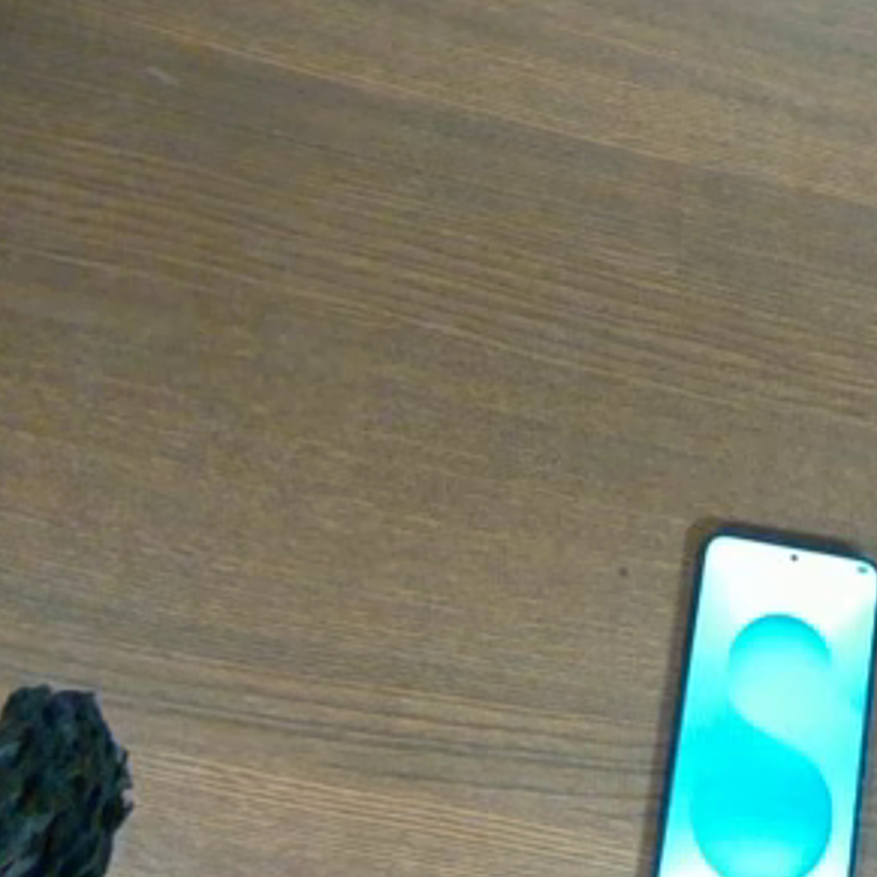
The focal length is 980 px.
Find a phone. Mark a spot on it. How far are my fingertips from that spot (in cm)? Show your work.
Where the fingertips would meet: at (576, 742), depth ≈ 9.5 cm
Phone: at (782, 646), depth ≈ 38.6 cm
Forward = object depth - fingertip depth = 38.6 - 9.5 = 29.1 cm
Right of the fingertips ≈ 7.8 cm
Down from the fingertips ≈ 6.5 cm
Total distance = √(forward² + right² + down²) = √(29.1² + 7.8² + 6.5²) = 30.8 cm
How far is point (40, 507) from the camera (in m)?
0.373
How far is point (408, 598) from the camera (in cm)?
38.2
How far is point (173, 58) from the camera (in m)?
0.422
